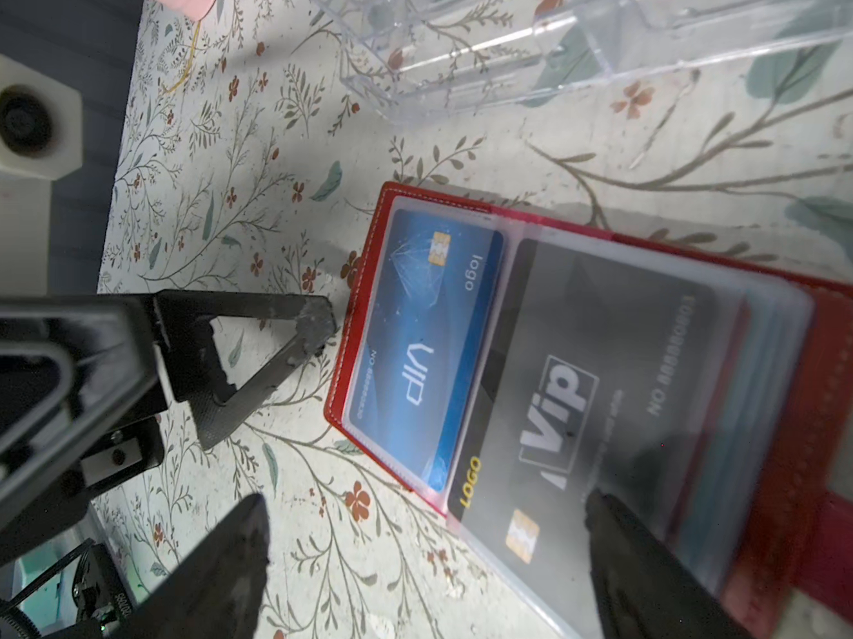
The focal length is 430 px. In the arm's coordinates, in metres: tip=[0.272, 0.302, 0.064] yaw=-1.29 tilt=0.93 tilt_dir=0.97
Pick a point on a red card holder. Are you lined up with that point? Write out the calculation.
Red card holder: pixel (839, 377)
Going straight down, the gripper lands at: (517, 489)
Error right in the image ≈ 0.071 m
Error up in the image ≈ 0.029 m
Image right, in the arm's axes = (cos(yaw), sin(yaw)) = (cos(-1.29), sin(-1.29)) = (0.277, -0.961)
Image up, in the arm's axes = (-sin(yaw), cos(yaw)) = (0.961, 0.277)
Move = error right × image right + error up × image up = 0.071 × (0.277, -0.961) + 0.029 × (0.961, 0.277) = (0.048, -0.060) m
Target = tip + move = (0.272, 0.302) + (0.048, -0.060) = (0.320, 0.242) m
Length of the move = √(0.048² + (-0.060)²) = 0.077 m
Lined up (within 0.02 m)? 0.077 ≥ 0.02, so no
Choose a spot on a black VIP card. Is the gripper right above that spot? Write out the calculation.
Black VIP card: pixel (571, 390)
Going straight down, the gripper lands at: (517, 489)
Error right in the image ≈ 0.017 m
Error up in the image ≈ 0.025 m
Image right, in the arm's axes = (cos(yaw), sin(yaw)) = (cos(-1.29), sin(-1.29)) = (0.277, -0.961)
Image up, in the arm's axes = (-sin(yaw), cos(yaw)) = (0.961, 0.277)
Move = error right × image right + error up × image up = 0.017 × (0.277, -0.961) + 0.025 × (0.961, 0.277) = (0.029, -0.009) m
Target = tip + move = (0.272, 0.302) + (0.029, -0.009) = (0.301, 0.293) m
Length of the move = √(0.029² + (-0.009)²) = 0.030 m
Lined up (within 0.02 m)? 0.030 ≥ 0.02, so no
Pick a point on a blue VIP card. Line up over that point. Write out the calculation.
Blue VIP card: pixel (423, 350)
Going straight down, the gripper lands at: (517, 489)
Error right in the image ≈ -0.035 m
Error up in the image ≈ 0.036 m
Image right, in the arm's axes = (cos(yaw), sin(yaw)) = (cos(-1.29), sin(-1.29)) = (0.277, -0.961)
Image up, in the arm's axes = (-sin(yaw), cos(yaw)) = (0.961, 0.277)
Move = error right × image right + error up × image up = -0.035 × (0.277, -0.961) + 0.036 × (0.961, 0.277) = (0.025, 0.044) m
Target = tip + move = (0.272, 0.302) + (0.025, 0.044) = (0.297, 0.346) m
Length of the move = √(0.025² + 0.044²) = 0.051 m
Lined up before the move (within 0.02 m)? 0.051 ≥ 0.02, so no
